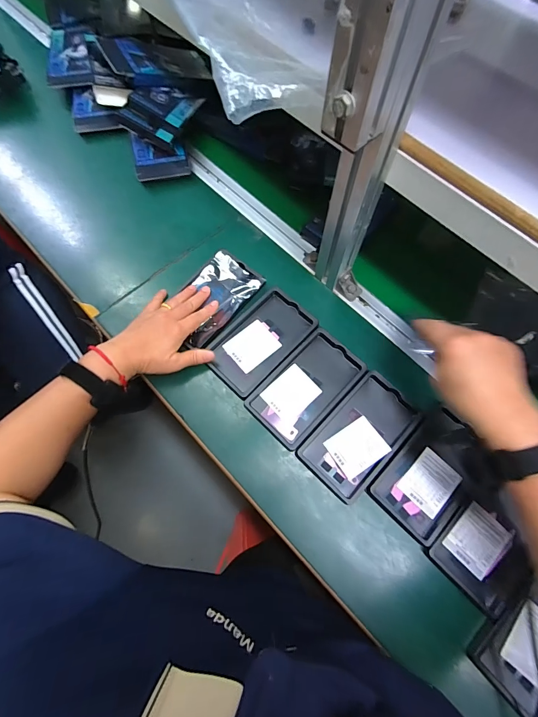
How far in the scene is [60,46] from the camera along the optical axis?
648 millimetres

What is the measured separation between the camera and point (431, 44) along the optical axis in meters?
0.243

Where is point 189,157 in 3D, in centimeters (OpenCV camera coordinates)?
(-14.7, -37.2, 60.9)

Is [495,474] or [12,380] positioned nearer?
[495,474]

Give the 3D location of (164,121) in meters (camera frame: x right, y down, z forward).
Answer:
(-0.174, -0.395, 0.549)

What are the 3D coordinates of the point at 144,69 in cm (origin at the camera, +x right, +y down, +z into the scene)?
(-20.9, -48.6, 55.4)

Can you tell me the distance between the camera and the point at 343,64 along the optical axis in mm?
233

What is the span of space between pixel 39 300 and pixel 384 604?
854mm

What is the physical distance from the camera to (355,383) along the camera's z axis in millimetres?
461

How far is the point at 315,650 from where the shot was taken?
25.3 centimetres

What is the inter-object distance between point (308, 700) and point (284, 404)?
0.567m

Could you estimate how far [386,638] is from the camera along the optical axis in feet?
1.225

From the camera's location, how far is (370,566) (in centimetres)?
39.8

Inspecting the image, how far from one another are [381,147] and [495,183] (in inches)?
7.78

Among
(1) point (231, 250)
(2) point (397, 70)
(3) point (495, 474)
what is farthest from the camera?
(1) point (231, 250)

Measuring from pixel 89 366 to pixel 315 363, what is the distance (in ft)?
0.951

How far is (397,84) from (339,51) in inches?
2.13

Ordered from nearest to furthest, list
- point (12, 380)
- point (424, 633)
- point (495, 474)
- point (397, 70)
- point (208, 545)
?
point (397, 70), point (495, 474), point (424, 633), point (12, 380), point (208, 545)

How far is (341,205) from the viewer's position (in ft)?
1.245

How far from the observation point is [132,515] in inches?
39.38

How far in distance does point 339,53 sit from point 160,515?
110.2 centimetres

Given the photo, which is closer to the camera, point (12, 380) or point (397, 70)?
point (397, 70)

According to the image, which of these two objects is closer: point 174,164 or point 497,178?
point 497,178
